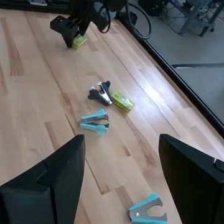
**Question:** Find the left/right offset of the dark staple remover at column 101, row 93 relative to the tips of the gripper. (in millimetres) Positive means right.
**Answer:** -25

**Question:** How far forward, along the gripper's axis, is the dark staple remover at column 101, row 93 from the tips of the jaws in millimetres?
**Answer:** 334

